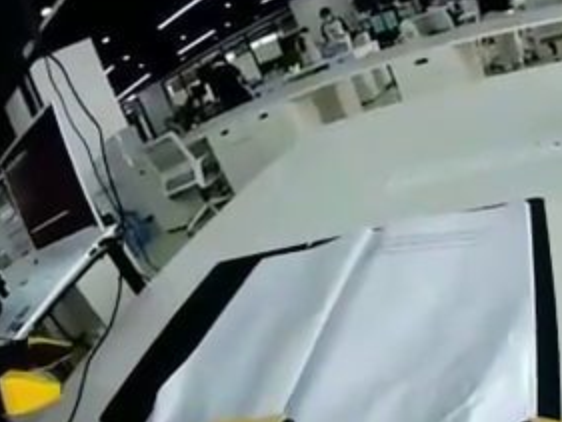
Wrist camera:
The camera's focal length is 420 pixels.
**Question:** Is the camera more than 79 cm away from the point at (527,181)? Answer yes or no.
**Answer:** no

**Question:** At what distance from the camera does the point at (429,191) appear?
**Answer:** 21.3 in

